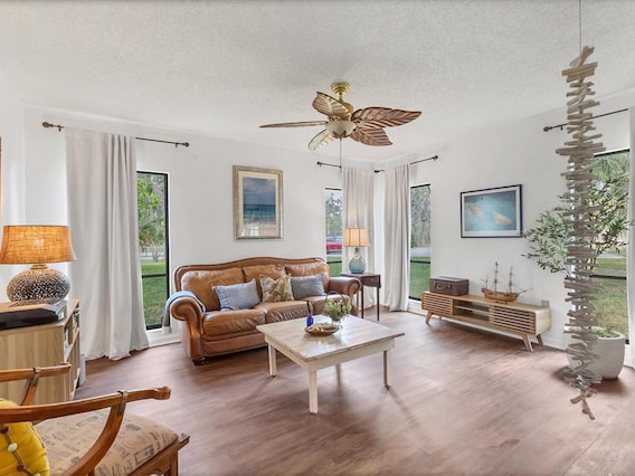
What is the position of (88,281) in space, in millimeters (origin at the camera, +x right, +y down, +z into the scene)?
(-2572, 485, 3717)

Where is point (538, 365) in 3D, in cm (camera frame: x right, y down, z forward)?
(219, 127, 310)

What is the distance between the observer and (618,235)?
2.84 metres

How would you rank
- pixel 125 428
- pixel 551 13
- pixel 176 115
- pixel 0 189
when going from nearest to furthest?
pixel 125 428
pixel 551 13
pixel 0 189
pixel 176 115

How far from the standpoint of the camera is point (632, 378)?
2776 millimetres

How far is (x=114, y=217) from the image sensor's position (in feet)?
12.3

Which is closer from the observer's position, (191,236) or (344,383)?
(344,383)

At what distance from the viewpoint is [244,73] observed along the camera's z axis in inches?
107

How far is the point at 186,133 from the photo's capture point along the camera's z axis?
14.2ft

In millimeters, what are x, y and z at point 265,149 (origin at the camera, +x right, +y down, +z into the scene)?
(-786, -1360, 4938)

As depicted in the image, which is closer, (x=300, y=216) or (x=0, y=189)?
(x=0, y=189)

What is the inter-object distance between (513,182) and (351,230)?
2.39 m

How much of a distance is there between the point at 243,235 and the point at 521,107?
3.83m

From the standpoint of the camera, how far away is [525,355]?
3368 mm

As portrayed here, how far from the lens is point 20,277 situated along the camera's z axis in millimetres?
2568

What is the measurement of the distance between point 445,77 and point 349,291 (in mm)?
2915

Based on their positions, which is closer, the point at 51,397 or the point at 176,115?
the point at 51,397

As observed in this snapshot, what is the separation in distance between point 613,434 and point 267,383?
253cm

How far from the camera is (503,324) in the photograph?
3.75 meters

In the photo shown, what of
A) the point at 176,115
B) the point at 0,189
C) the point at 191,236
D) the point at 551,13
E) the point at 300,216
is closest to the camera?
the point at 551,13

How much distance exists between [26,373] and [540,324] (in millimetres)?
4357

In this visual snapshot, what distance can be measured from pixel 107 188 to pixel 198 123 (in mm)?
1276

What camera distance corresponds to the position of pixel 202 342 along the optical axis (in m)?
3.39
